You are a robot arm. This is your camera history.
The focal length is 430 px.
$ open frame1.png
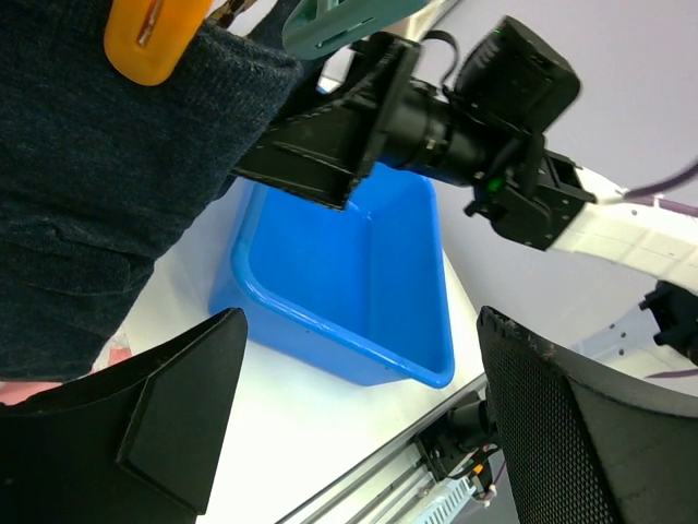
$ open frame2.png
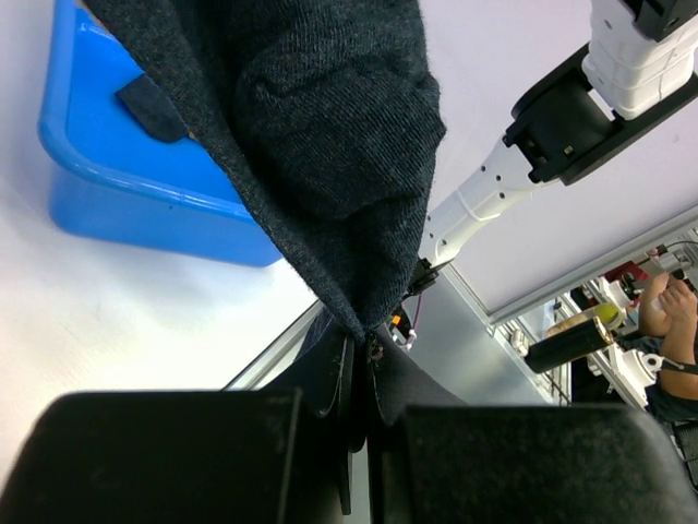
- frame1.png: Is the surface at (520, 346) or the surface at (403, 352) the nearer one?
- The surface at (520, 346), it seems.
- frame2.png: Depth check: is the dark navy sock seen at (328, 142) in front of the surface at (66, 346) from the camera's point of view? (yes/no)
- Yes.
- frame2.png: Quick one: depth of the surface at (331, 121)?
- 0.114 m, roughly.
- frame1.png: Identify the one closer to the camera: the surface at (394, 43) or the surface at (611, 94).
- Closer: the surface at (394, 43)
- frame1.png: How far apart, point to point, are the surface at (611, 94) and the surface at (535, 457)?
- Straight line: 0.841 m.
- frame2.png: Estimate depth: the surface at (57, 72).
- Around 0.335 m.
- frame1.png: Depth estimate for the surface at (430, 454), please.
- It's about 0.592 m away.
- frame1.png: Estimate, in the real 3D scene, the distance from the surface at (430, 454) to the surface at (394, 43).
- That's roughly 0.540 m.
